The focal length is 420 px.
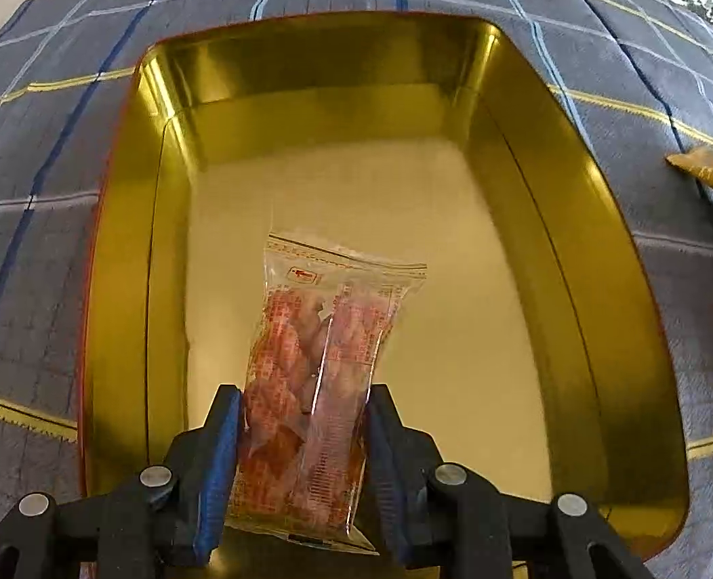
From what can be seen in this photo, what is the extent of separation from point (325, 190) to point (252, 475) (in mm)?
122

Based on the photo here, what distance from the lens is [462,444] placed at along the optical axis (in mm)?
140

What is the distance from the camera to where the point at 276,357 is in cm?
12.3

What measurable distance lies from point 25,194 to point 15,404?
12.0cm

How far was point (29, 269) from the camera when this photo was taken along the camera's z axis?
0.514ft

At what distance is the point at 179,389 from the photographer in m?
0.14

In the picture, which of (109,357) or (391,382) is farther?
(391,382)

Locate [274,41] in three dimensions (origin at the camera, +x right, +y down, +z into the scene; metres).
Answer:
(-0.036, -0.118, 0.171)

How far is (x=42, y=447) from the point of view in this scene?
124mm

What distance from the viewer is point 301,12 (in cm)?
24.6

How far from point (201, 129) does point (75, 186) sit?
74 mm

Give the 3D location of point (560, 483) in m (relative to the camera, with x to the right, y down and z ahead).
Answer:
(0.081, 0.073, 0.134)

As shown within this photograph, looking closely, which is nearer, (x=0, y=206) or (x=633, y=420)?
(x=633, y=420)

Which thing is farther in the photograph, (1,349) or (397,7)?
(397,7)

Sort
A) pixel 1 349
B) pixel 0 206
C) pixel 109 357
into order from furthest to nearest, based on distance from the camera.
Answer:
pixel 0 206
pixel 1 349
pixel 109 357

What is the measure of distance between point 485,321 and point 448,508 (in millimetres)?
97

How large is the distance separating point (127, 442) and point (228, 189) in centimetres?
11.7

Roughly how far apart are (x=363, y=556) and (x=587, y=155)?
0.536 feet

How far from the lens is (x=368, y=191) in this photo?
0.18m

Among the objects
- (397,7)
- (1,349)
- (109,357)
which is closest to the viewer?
(109,357)

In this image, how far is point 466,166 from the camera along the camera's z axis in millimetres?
191

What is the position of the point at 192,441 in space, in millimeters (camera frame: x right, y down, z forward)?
(-38, 36, 88)

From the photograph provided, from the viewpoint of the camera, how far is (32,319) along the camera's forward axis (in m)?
0.15
